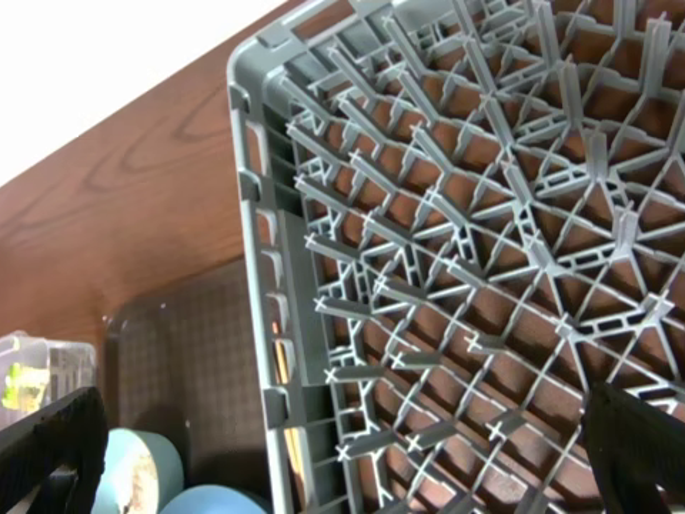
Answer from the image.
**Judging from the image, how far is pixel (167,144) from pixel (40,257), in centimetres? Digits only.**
30.3

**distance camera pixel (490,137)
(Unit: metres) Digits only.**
0.391

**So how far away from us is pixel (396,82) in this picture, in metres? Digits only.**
0.451

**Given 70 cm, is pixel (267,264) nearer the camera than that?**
yep

